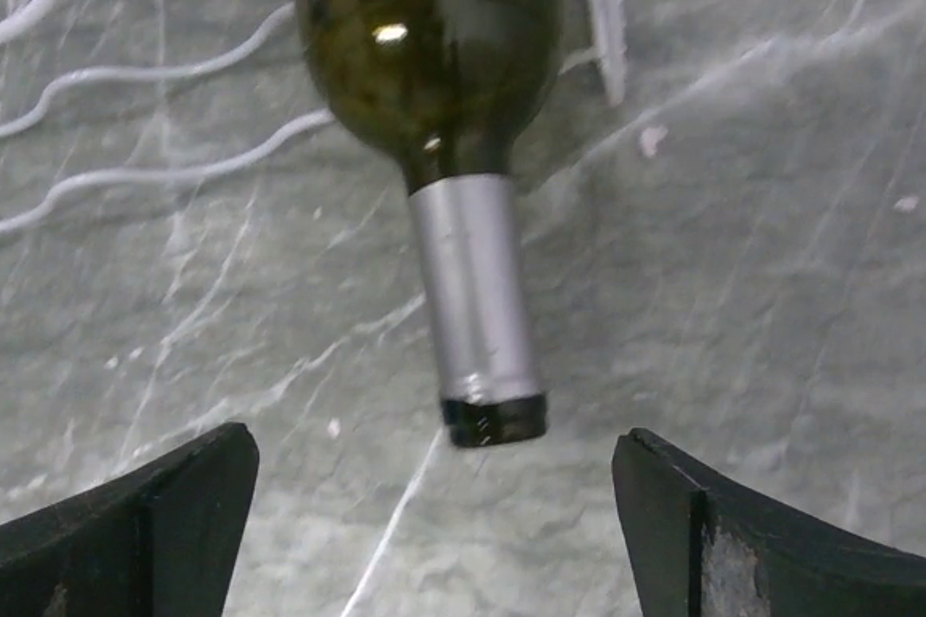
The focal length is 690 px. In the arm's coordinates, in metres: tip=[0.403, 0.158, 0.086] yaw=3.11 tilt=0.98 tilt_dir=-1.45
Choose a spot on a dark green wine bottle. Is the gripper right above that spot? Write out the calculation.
Dark green wine bottle: at (430, 51)
Going straight down, the gripper lands at: (463, 442)
Offset right in the image ≈ -0.004 m
Offset up in the image ≈ 0.096 m
Image right, in the arm's axes = (cos(yaw), sin(yaw)) = (cos(3.11), sin(3.11)) = (-1.000, 0.032)
Image up, in the arm's axes = (-sin(yaw), cos(yaw)) = (-0.032, -1.000)
Move = offset right × image right + offset up × image up = -0.004 × (-1.000, 0.032) + 0.096 × (-0.032, -1.000) = (0.001, -0.096) m
New position = tip + move = (0.403, 0.158) + (0.001, -0.096) = (0.404, 0.062) m
Distance to move = √(0.001² + (-0.096)²) = 0.096 m
Lined up (within 0.02 m)? 0.096 ≥ 0.02, so no
